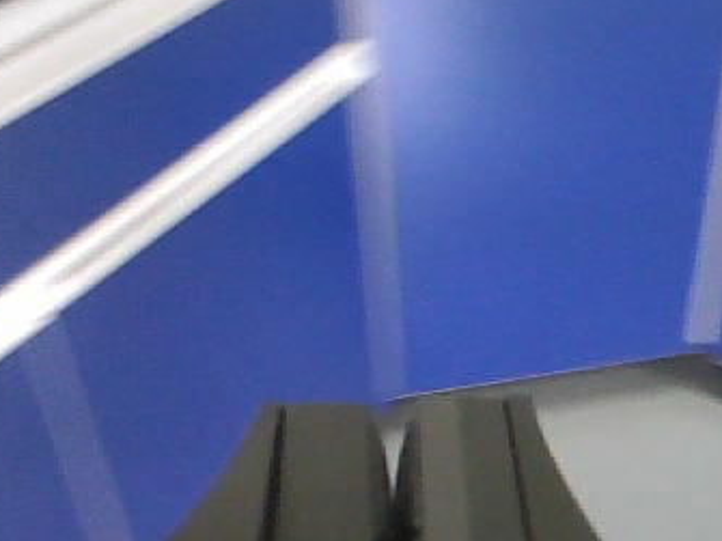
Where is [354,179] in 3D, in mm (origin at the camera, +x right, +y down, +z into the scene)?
(-6, -86, 1006)

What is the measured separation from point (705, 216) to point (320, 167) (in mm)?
477

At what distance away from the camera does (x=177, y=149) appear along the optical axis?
0.744m

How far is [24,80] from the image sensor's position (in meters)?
0.608

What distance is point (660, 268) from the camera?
1225 millimetres

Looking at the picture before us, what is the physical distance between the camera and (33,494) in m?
0.747

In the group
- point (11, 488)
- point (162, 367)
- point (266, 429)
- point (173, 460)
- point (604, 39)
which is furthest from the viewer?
point (604, 39)

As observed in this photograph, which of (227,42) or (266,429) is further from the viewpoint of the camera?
(227,42)

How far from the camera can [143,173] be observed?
28.32 inches

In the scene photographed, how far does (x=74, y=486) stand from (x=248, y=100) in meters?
0.309

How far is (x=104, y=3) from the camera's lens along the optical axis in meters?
0.643

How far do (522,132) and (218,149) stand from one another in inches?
14.31

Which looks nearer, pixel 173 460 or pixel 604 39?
pixel 173 460

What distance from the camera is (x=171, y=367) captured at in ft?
2.746

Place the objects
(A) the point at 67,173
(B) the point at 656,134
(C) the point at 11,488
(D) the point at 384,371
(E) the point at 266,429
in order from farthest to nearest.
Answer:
(D) the point at 384,371, (B) the point at 656,134, (C) the point at 11,488, (A) the point at 67,173, (E) the point at 266,429

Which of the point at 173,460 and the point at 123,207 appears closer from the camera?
the point at 123,207

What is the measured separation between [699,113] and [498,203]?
0.723ft

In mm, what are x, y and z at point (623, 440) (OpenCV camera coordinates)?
(322, 208, 1313)

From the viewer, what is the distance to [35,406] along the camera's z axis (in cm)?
72.4

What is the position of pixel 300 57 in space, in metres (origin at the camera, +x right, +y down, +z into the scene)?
(-0.049, -0.173, 0.855)

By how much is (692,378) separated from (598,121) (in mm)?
487

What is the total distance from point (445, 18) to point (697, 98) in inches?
11.31

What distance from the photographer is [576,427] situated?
4.401ft
